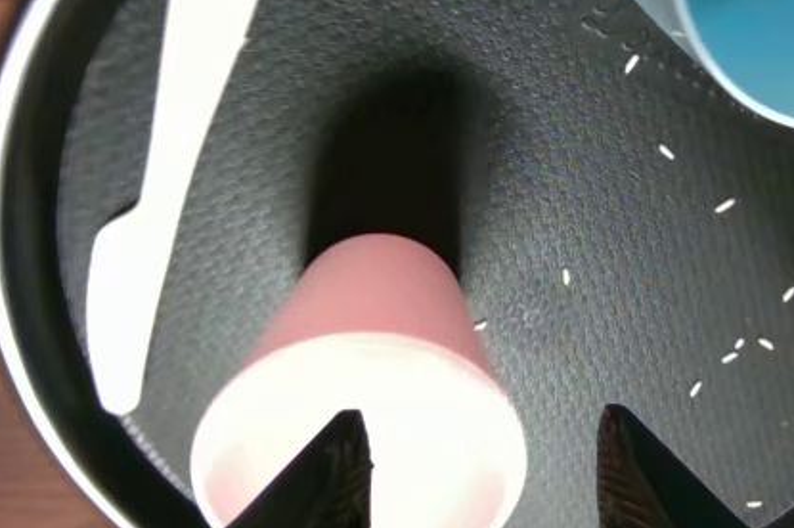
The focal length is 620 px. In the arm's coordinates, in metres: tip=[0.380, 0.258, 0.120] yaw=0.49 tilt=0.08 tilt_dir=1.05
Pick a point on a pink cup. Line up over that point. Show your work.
Pink cup: at (370, 347)
Spot straight below the gripper: (458, 196)
Offset right in the image ≈ -0.022 m
Offset up in the image ≈ -0.007 m
Image right, in the arm's axes = (cos(yaw), sin(yaw)) = (cos(0.49), sin(0.49)) = (0.882, 0.471)
Image up, in the arm's axes = (-sin(yaw), cos(yaw)) = (-0.471, 0.882)
Move = offset right × image right + offset up × image up = -0.022 × (0.882, 0.471) + (-0.007) × (-0.471, 0.882) = (-0.016, -0.017) m
Goal = tip + move = (0.380, 0.258) + (-0.016, -0.017) = (0.364, 0.241) m
Distance to move = √((-0.016)² + (-0.017)²) = 0.023 m
Lined up to begin with (within 0.02 m)? 0.023 ≥ 0.02, so no
